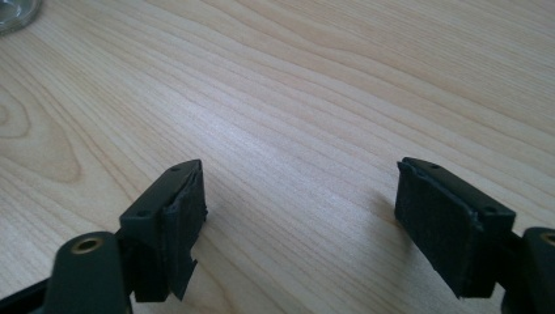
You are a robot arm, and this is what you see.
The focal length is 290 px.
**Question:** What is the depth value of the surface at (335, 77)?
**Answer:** Its depth is about 143 millimeters.

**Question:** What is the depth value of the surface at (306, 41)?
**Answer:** Its depth is about 157 millimeters.

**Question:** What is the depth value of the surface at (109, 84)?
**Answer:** Its depth is about 143 millimeters.

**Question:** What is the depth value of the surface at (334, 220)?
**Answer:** Its depth is about 108 millimeters.

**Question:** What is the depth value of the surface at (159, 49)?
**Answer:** Its depth is about 155 millimeters.

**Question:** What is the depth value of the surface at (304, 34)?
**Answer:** Its depth is about 159 millimeters.

